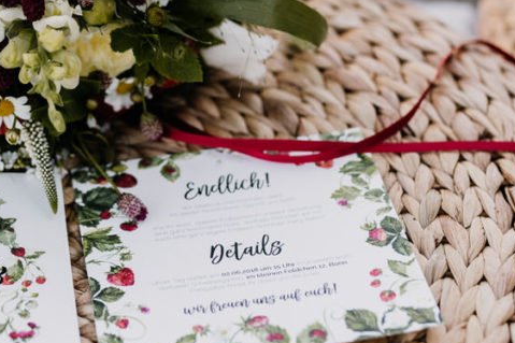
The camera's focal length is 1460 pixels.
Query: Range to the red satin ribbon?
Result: 710 mm.
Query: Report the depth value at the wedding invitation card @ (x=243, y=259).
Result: 665 mm.
